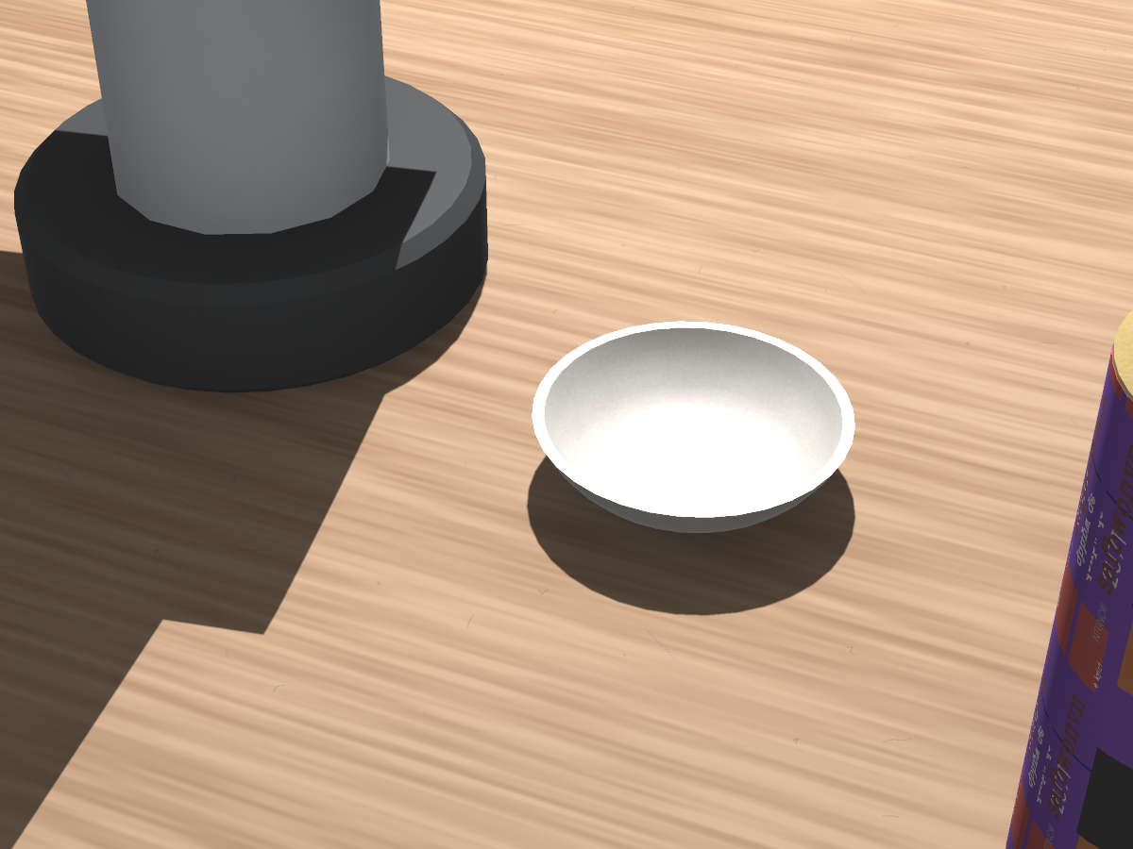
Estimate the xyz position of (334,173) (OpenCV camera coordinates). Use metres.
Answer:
(-0.062, -0.067, 0.521)

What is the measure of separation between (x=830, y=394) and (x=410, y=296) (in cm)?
11.6

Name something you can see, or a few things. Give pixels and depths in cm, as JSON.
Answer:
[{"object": "bowl", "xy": [693, 424], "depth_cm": 50.5}]

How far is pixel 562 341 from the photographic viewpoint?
0.541 meters

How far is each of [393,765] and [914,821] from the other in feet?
0.363

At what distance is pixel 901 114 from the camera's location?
0.645 metres

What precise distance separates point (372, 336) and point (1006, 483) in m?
0.170

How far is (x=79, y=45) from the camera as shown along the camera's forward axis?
2.241ft

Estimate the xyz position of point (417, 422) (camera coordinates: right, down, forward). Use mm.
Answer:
(-39, -1, 512)

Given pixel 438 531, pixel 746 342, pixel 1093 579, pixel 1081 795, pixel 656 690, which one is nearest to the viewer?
pixel 1093 579

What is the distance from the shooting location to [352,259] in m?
0.510

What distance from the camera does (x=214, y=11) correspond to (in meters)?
0.480

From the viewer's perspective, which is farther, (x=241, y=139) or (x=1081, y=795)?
(x=241, y=139)

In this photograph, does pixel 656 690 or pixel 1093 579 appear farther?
pixel 656 690

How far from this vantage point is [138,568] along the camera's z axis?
466 mm

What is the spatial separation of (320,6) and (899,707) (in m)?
0.225

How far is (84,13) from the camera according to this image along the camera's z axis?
27.68 inches

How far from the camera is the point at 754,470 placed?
0.490m
